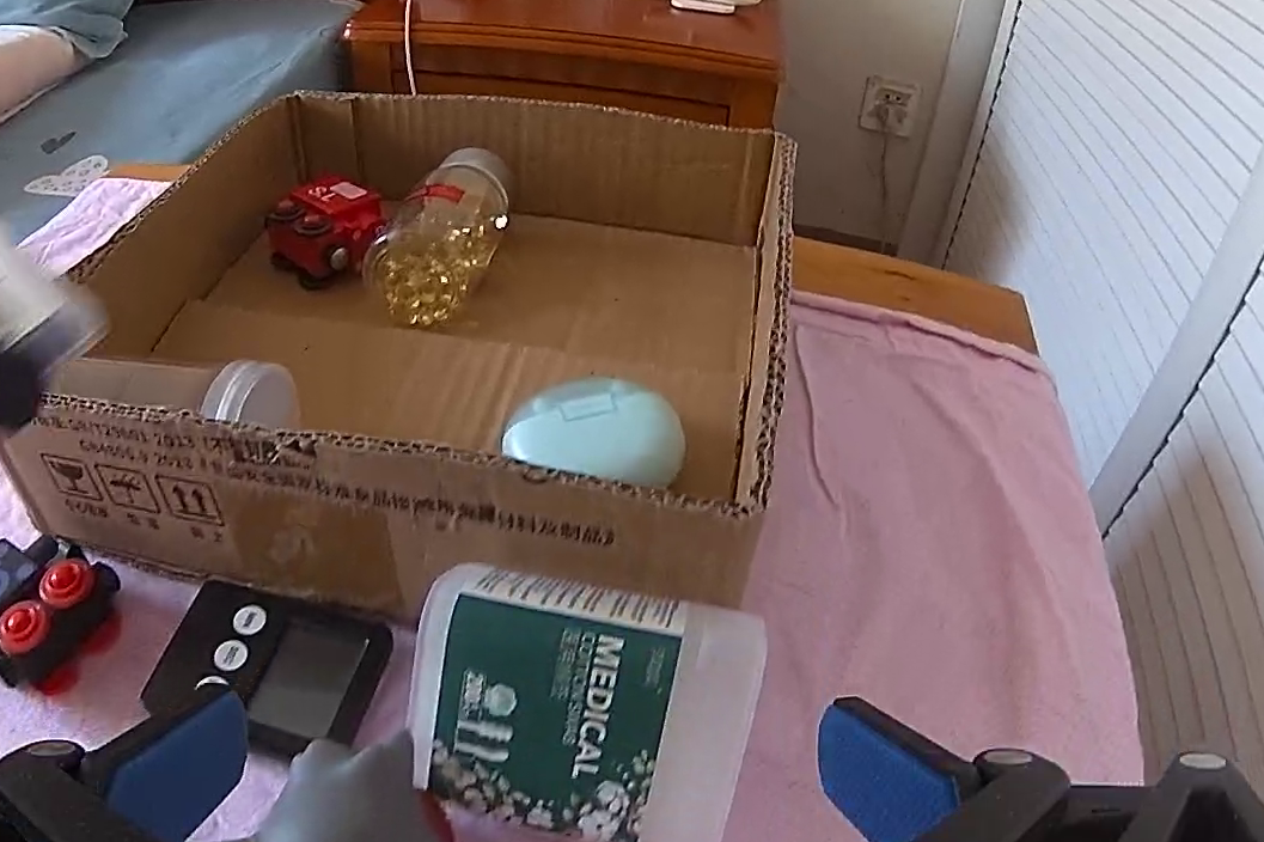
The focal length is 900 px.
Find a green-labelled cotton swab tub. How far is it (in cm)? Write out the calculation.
Pixel: (582, 712)
Edge pixels: (413, 686), (745, 745)
Size in pixels = sqrt((745 - 413)^2 + (745 - 686)^2) = 337 px
Actual size: about 8.2 cm
Depth = focal length * actual size / size in pixels = 900 * 8.2 / 337 = 21.9 cm
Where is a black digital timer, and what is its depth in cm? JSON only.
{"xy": [273, 656], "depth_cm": 26.5}
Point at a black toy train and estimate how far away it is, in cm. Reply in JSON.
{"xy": [32, 617], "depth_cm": 24.4}
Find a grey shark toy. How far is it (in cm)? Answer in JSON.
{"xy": [364, 836], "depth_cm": 19.6}
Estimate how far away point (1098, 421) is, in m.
0.710
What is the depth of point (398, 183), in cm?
43.7
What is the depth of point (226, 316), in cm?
36.5
